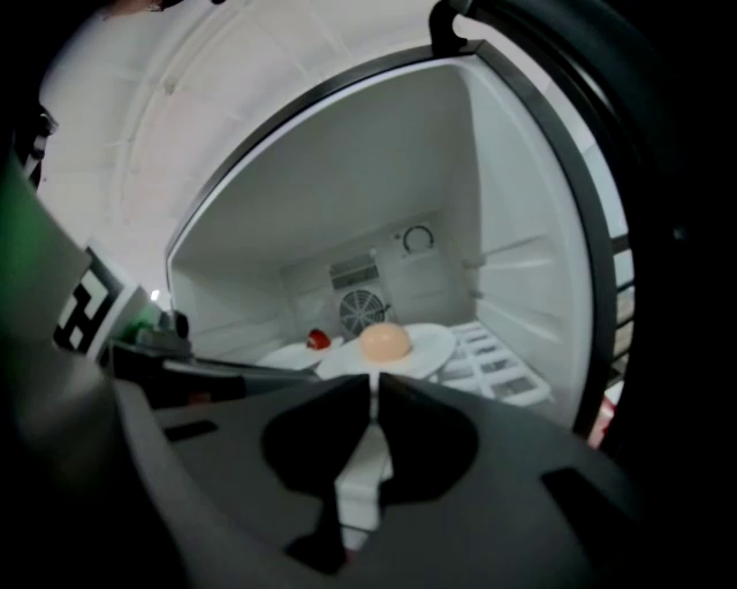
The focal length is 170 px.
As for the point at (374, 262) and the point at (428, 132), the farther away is the point at (374, 262).
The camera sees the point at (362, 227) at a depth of 9.9 inches.
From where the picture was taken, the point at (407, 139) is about 4.0 inches away.
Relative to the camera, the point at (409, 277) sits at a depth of 10.5 inches.
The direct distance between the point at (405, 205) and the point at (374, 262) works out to 4.1 inches.
